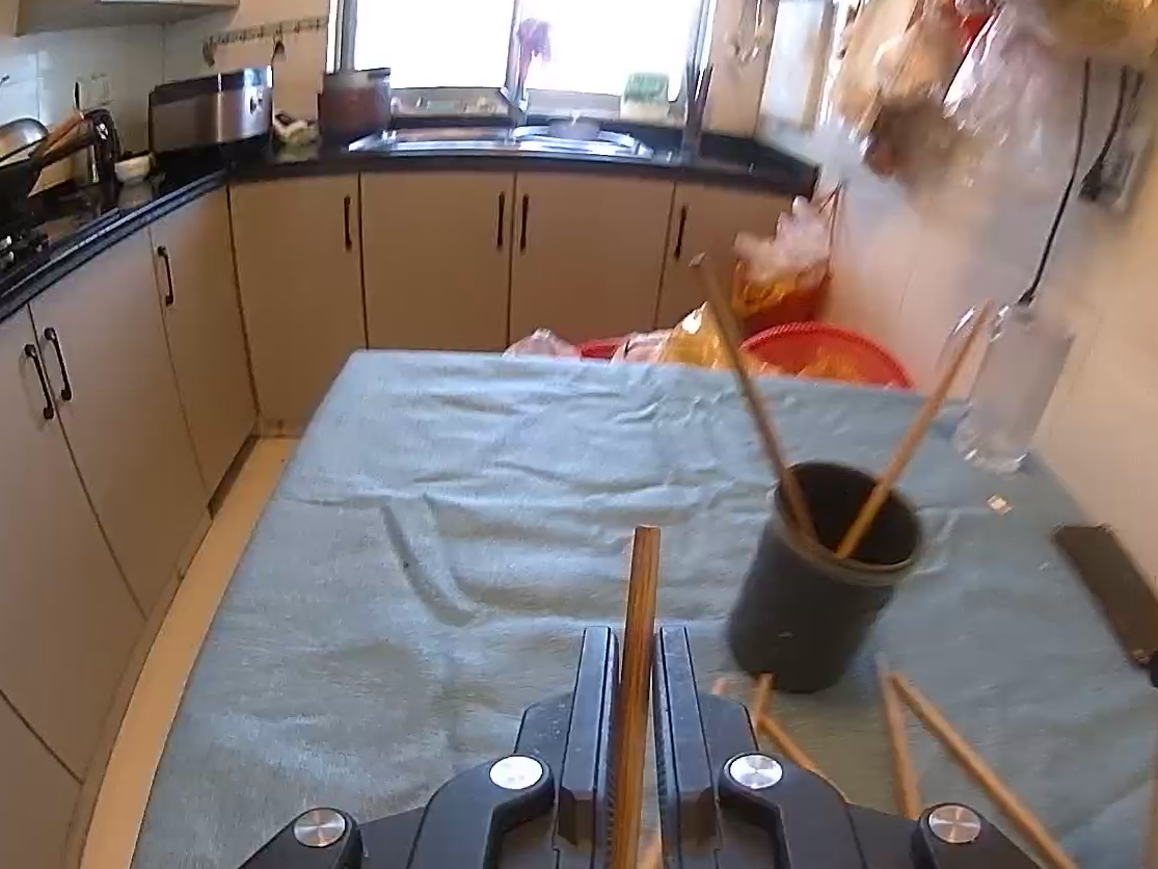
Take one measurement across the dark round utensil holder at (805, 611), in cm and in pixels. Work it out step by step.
Actual size ≈ 12.1 cm
Opposite edges: (752, 674), (874, 479)
Size in the image = √((874 - 752)² + (674 - 479)²) = 230 px
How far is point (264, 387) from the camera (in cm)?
150.4
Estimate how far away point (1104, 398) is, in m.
0.597
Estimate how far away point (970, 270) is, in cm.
84.0
